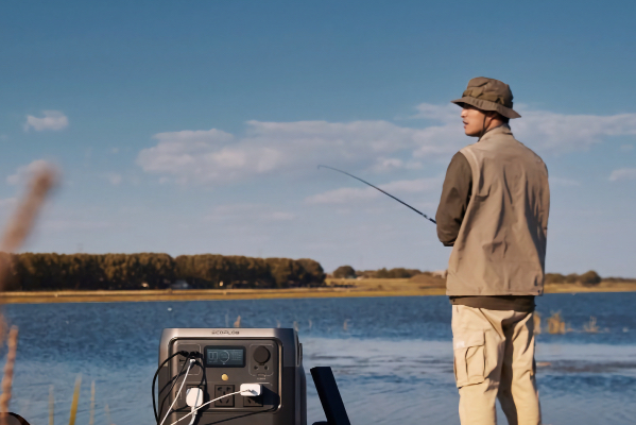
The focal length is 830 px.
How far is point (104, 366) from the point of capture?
1558 centimetres

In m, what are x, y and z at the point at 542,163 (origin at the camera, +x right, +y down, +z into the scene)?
(1.19, -0.25, 4.69)

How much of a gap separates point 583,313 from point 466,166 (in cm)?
4895

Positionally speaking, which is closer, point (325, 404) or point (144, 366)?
point (325, 404)

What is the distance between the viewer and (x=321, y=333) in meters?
29.7

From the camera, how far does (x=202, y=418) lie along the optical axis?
11.3 ft

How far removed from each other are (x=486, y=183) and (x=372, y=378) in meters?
10.0

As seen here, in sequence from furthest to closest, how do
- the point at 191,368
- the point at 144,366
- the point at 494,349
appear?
the point at 144,366, the point at 494,349, the point at 191,368

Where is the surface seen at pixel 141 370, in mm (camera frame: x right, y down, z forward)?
(-3218, 2883, 14732)

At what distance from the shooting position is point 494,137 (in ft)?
15.2

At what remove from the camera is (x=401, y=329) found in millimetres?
32184

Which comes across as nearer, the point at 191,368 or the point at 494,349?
the point at 191,368

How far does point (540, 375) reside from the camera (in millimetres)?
15176

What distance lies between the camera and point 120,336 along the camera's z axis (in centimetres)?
2534

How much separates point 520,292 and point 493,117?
0.98m

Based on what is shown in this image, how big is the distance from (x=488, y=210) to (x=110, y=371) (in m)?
11.4

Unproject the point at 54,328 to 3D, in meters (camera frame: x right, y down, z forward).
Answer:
(-9.95, 4.38, 30.24)

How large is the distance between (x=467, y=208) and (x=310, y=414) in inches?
307

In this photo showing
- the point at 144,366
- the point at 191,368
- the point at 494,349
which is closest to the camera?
the point at 191,368

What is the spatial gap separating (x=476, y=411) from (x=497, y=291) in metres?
0.64

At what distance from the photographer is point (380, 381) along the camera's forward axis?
13590 mm

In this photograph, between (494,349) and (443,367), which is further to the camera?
(443,367)

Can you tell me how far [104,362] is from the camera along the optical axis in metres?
16.3
